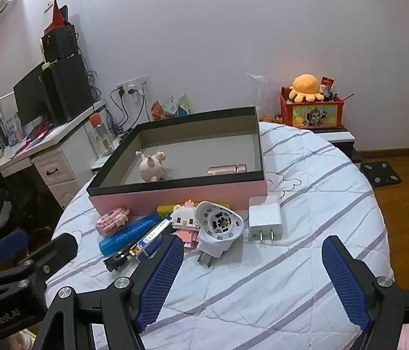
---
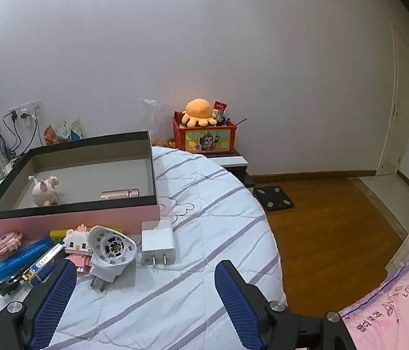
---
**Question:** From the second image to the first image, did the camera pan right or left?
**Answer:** left

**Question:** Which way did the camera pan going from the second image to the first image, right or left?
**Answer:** left

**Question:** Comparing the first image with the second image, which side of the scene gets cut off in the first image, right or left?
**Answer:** right

